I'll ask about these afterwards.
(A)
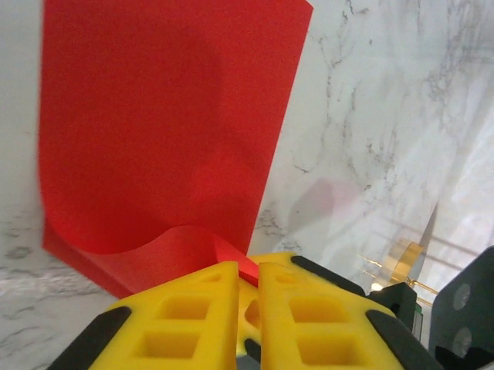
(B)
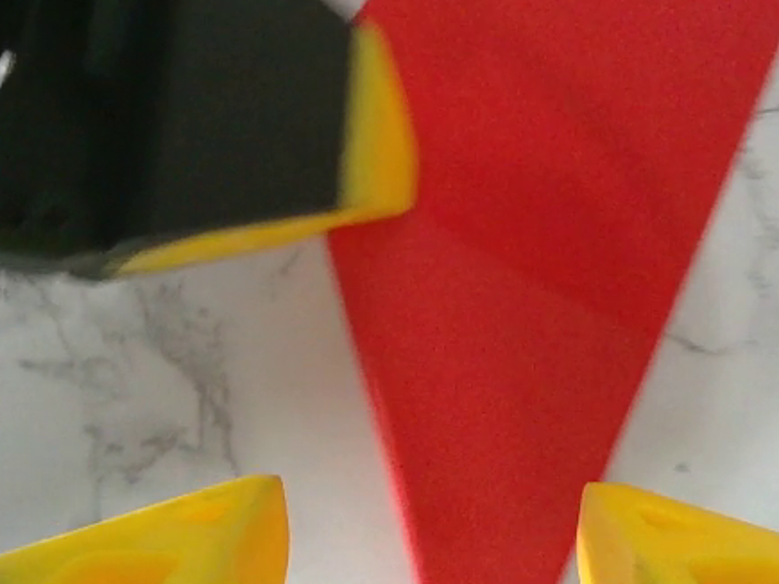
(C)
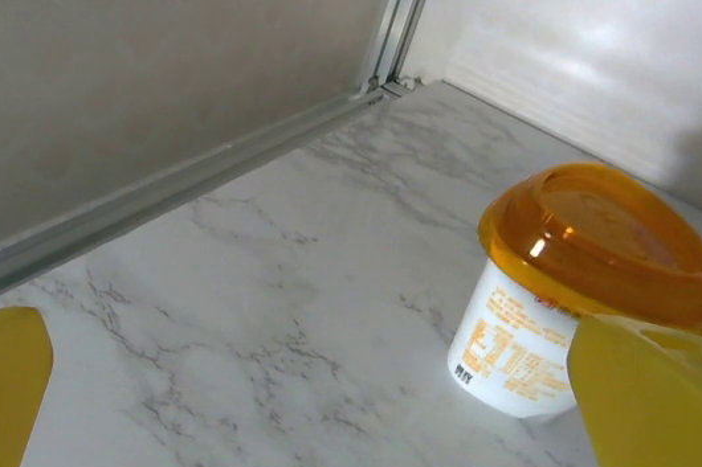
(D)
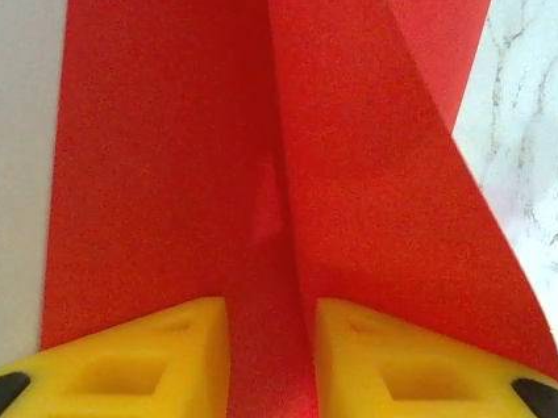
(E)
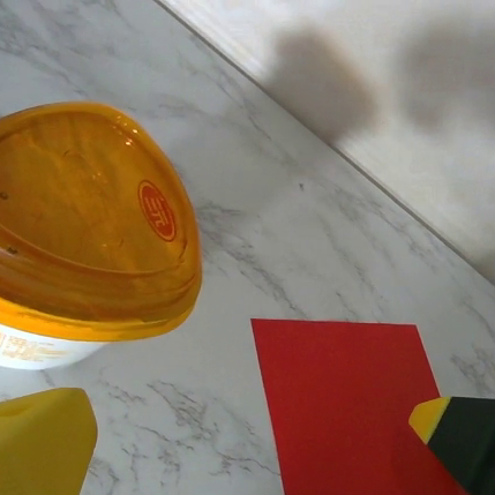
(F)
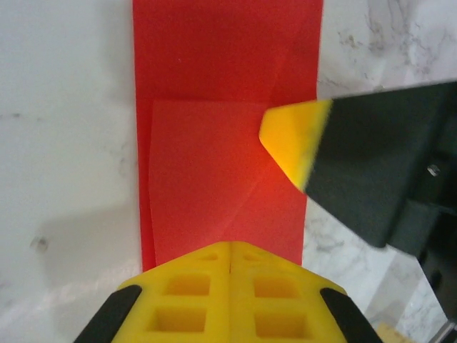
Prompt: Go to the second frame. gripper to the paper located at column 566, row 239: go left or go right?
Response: right

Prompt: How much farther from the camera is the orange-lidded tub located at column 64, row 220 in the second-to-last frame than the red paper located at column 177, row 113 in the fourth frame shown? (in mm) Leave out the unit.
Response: 82

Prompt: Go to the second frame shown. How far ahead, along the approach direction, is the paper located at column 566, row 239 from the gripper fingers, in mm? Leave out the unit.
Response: 89

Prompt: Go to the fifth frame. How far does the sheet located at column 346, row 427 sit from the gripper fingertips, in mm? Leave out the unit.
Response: 253

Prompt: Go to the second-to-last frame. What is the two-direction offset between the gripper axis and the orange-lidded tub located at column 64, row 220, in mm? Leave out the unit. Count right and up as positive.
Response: [-88, 13]

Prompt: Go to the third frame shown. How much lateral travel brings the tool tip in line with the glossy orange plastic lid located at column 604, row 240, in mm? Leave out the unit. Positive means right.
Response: 116

